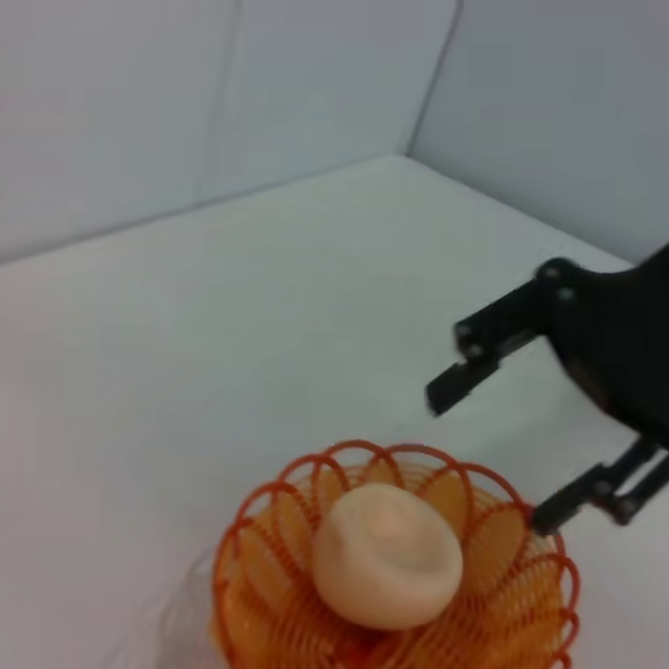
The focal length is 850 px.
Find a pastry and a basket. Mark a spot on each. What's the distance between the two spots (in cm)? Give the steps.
Pastry: at (386, 555), depth ≈ 33.3 cm
Basket: at (545, 601), depth ≈ 35.9 cm
Gap across the image ≈ 7.3 cm
Depth gap = 35.9 - 33.3 = 2.6 cm
Straight-line distance = sqrt(gap across the image^2 + depth gap^2) = sqrt(7.3^2 + 2.6^2) = 7.7 cm
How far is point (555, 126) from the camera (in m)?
0.889
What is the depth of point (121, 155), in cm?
56.7
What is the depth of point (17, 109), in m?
0.472
